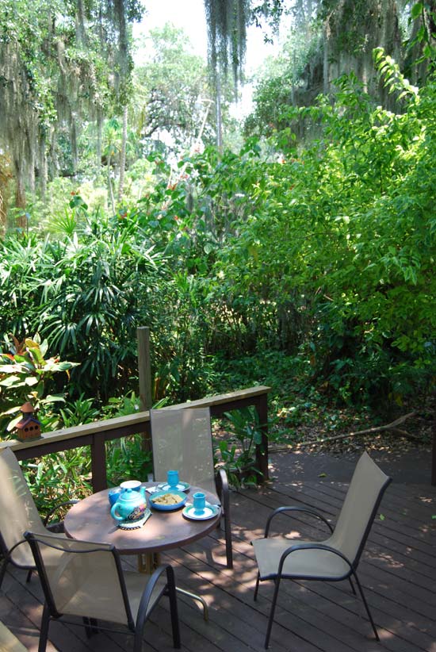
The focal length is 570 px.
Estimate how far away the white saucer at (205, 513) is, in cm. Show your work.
Opposite edges: (181, 512), (219, 513)
Actual span ≈ 18.1 cm
Span in the image = √((219 − 181)² + (513 − 512)²) = 38 px
Distance from the camera = focal length × actual span / span in the image = 570 × 18.1 / 38 = 271.5 cm
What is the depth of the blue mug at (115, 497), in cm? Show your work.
Opposite edges: (119, 487), (110, 506)
Actual span ≈ 10.2 cm
Span in the image = √((119 − 110)² + (506 − 487)²) = 21 px
Distance from the camera = focal length × actual span / span in the image = 570 × 10.2 / 21 = 276.9 cm
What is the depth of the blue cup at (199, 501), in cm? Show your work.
Opposite edges: (198, 492), (199, 513)
Actual span ≈ 10.2 cm
Span in the image = √((199 − 198)² + (513 − 492)²) = 21 px
Distance from the camera = focal length × actual span / span in the image = 570 × 10.2 / 21 = 276.9 cm
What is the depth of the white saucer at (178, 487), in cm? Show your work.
Opposite edges: (157, 485), (190, 488)
Actual span ≈ 17.7 cm
Span in the image = √((190 − 157)² + (488 − 485)²) = 33 px
Distance from the camera = focal length × actual span / span in the image = 570 × 17.7 / 33 = 305.7 cm
